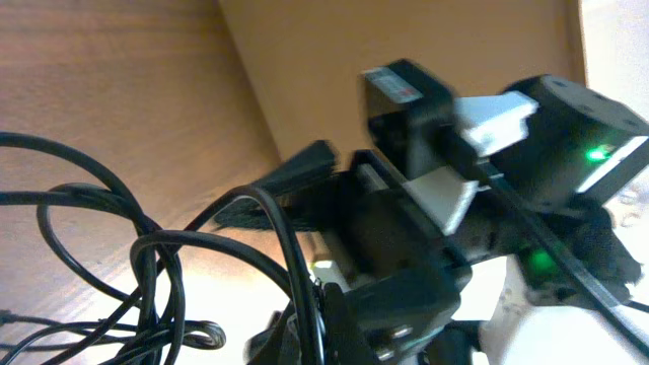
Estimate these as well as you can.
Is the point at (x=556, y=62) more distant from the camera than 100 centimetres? No.
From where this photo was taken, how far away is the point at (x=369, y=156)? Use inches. The camera is 8.1 inches from the point at (x=369, y=156).
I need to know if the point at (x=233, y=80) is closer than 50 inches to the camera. Yes.
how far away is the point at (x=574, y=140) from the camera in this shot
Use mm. Depth: 161 millimetres.
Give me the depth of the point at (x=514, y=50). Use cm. Roughly 77.8 centimetres.
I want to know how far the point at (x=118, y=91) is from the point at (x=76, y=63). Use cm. About 6.2 centimetres apart.
